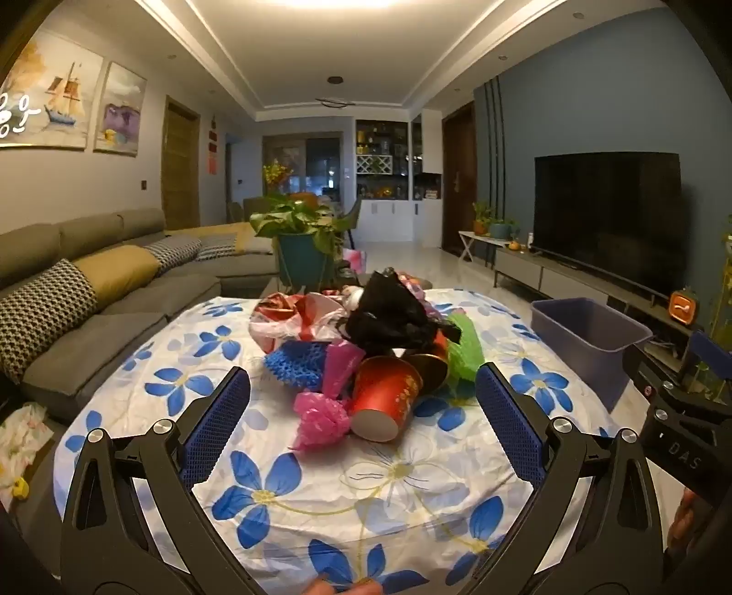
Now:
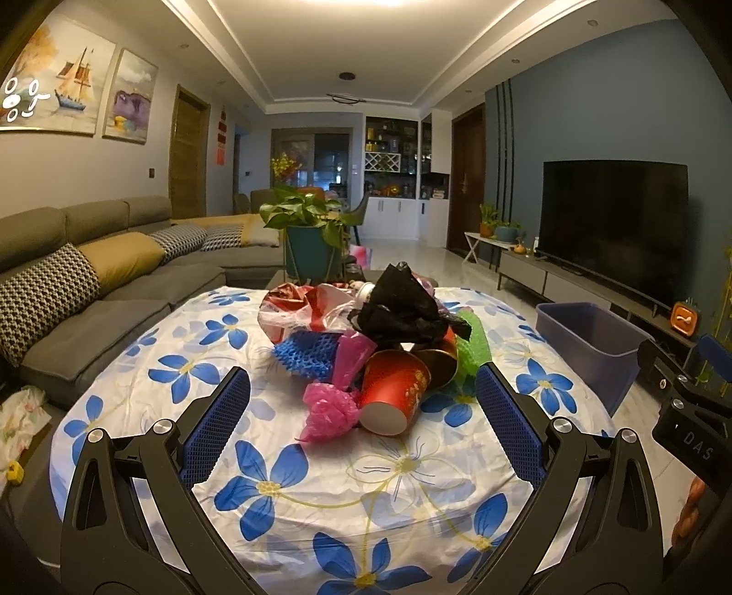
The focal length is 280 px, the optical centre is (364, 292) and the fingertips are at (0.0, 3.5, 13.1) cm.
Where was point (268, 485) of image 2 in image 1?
[263, 494]
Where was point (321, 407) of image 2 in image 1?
[311, 416]
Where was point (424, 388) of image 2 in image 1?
[416, 393]
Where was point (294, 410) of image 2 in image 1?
[287, 419]
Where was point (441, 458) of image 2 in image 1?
[435, 462]
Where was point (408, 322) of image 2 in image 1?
[397, 328]
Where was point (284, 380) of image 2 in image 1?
[277, 389]
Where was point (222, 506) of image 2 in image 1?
[219, 515]
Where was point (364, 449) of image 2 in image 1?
[357, 456]
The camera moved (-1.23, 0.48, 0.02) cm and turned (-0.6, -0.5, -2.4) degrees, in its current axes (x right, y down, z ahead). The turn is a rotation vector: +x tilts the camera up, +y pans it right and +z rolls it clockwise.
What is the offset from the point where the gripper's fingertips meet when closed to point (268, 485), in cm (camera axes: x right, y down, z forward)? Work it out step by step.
In image 1: (263, 494)
Lens distortion: too large to triangulate
Depth ≈ 19.6 cm
Right of the camera ≈ -8.6 cm
Down from the camera ≈ 17.3 cm
Offset = (right, down, depth) - fingertips = (-8.6, 17.3, 19.6) - (0.0, 3.5, 13.1) = (-8.6, 13.8, 6.5) cm
Between the fingers? no
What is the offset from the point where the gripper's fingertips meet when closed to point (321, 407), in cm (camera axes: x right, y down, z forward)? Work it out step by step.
In image 1: (311, 416)
Lens distortion: too large to triangulate
Depth ≈ 24.7 cm
Right of the camera ≈ -4.1 cm
Down from the camera ≈ 10.9 cm
Offset = (right, down, depth) - fingertips = (-4.1, 10.9, 24.7) - (0.0, 3.5, 13.1) = (-4.1, 7.4, 11.6) cm
Between the fingers? no
